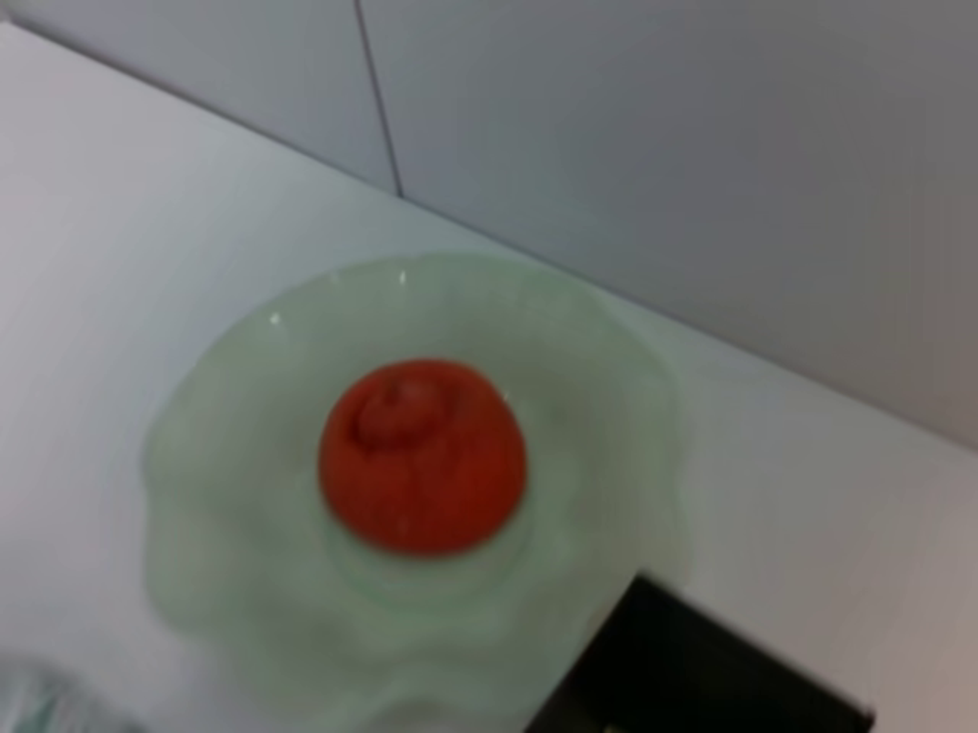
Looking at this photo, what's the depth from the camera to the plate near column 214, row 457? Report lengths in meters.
around 0.386 meters
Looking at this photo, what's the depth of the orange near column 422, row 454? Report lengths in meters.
around 0.363 meters
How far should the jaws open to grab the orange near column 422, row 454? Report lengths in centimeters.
around 8.5 centimeters
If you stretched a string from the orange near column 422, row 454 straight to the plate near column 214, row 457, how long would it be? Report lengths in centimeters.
around 9.1 centimeters
